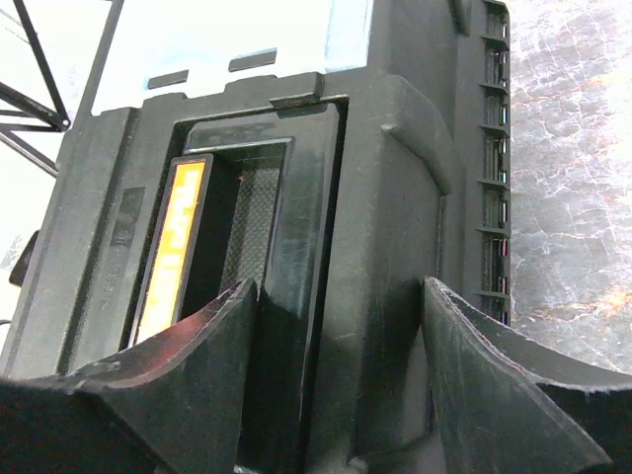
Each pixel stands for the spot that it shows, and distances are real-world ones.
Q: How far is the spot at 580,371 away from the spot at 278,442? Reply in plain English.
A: The distance from the spot at 580,371 to the spot at 278,442 is 8.4 centimeters.
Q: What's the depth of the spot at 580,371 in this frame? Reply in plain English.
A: The camera sees the spot at 580,371 at a depth of 6.7 centimeters.
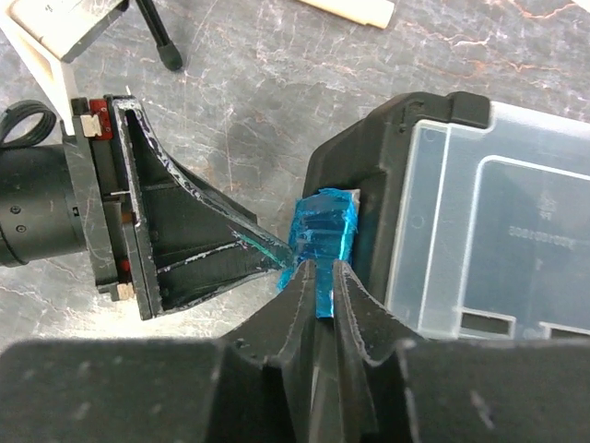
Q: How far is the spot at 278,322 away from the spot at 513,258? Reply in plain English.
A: The distance from the spot at 278,322 to the spot at 513,258 is 14.5 centimeters.
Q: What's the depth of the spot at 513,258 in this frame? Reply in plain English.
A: The camera sees the spot at 513,258 at a depth of 18.3 centimeters.
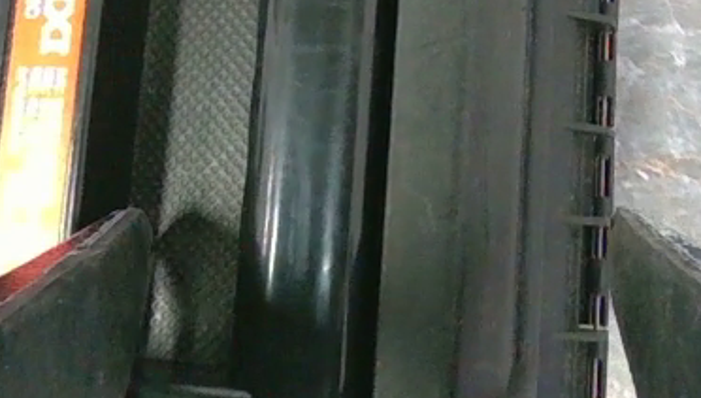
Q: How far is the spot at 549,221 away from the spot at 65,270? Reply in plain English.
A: The distance from the spot at 549,221 to the spot at 65,270 is 9.3 centimeters.
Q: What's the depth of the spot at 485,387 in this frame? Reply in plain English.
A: The camera sees the spot at 485,387 at a depth of 13.9 centimeters.
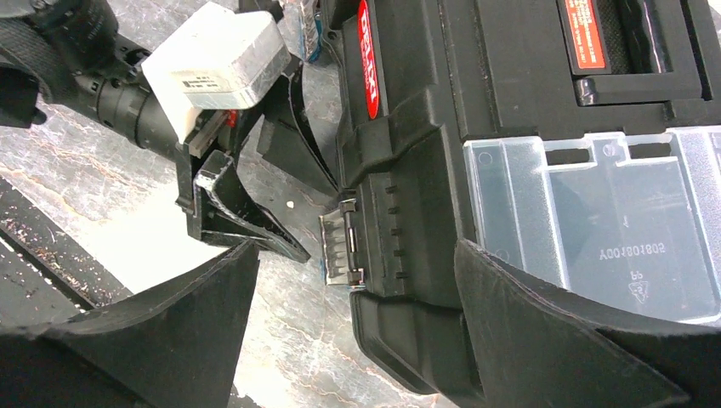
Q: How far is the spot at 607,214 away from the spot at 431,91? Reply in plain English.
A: The distance from the spot at 607,214 to the spot at 431,91 is 9.7 centimeters.
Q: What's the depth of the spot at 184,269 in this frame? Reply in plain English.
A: The camera sees the spot at 184,269 at a depth of 32.7 centimeters.
